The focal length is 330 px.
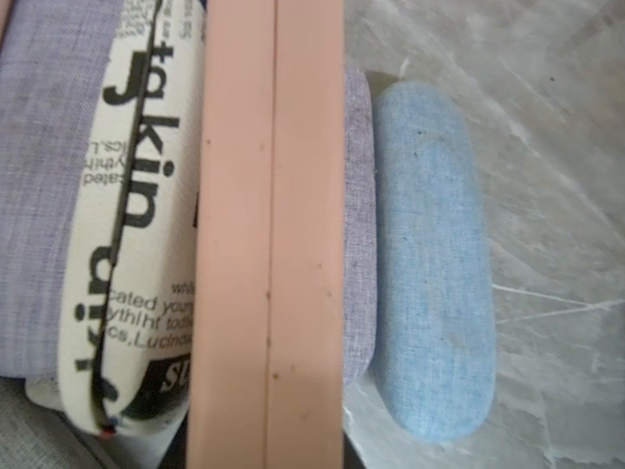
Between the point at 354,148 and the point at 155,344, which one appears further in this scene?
the point at 354,148

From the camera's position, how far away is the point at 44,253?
0.309 ft

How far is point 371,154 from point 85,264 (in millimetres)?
130

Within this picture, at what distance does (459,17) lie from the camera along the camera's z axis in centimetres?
23.9

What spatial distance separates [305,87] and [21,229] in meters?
0.099

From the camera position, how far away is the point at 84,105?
10.6cm

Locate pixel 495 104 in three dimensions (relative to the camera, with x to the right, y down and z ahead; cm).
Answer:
(11.1, -7.6, 23.0)

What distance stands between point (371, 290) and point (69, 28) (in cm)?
15.5

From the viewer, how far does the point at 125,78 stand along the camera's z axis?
3.28 inches

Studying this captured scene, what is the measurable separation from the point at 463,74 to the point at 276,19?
0.645 feet

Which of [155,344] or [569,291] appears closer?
[155,344]

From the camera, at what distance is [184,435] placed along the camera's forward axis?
65 millimetres

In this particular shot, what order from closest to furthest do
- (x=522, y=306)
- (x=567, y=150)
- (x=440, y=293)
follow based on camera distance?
1. (x=440, y=293)
2. (x=522, y=306)
3. (x=567, y=150)

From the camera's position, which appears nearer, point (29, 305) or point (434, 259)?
point (29, 305)

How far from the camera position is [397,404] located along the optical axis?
15.3cm

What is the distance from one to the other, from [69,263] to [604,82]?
32.2 centimetres

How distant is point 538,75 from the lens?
24.2cm

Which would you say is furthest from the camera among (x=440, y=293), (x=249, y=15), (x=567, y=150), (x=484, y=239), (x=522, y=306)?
(x=567, y=150)

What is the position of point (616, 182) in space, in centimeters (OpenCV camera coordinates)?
(18.2, -3.0, 23.8)

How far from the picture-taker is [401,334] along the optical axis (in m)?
0.152

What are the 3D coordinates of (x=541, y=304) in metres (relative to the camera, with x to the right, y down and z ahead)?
(0.124, 0.036, 0.209)

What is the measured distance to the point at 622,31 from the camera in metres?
0.266
